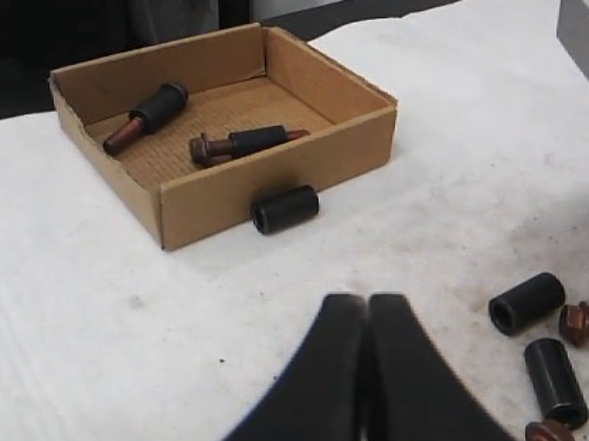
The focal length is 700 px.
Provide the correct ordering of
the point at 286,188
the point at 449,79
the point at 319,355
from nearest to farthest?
the point at 319,355
the point at 286,188
the point at 449,79

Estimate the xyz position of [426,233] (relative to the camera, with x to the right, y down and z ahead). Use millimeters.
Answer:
(72, 7, 378)

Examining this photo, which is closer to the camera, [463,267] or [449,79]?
[463,267]

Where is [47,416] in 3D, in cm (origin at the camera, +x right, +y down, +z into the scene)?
(-9.5, 7.5, 29.3)

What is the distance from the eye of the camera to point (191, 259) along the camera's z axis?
1.194ft

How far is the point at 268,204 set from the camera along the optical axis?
14.71 inches

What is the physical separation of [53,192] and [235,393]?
0.591 feet

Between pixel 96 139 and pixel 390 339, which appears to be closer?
pixel 390 339

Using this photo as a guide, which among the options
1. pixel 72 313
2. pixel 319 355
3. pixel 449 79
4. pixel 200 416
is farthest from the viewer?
pixel 449 79

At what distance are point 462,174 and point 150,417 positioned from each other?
23.1 centimetres

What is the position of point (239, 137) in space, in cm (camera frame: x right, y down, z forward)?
(-3.3, -5.0, 42.5)

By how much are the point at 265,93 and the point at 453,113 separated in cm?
13.6

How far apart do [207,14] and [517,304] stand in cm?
147.4

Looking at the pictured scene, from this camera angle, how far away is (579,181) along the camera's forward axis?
415mm

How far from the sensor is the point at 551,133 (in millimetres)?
459

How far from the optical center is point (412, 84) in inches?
20.44

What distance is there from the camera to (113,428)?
0.29 metres

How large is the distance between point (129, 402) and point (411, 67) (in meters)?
0.35

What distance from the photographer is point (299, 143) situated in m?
0.38

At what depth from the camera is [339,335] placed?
3.92 inches

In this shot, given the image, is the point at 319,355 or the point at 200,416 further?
the point at 200,416

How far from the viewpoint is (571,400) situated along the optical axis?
10.76 inches

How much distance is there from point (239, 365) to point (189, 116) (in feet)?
0.71
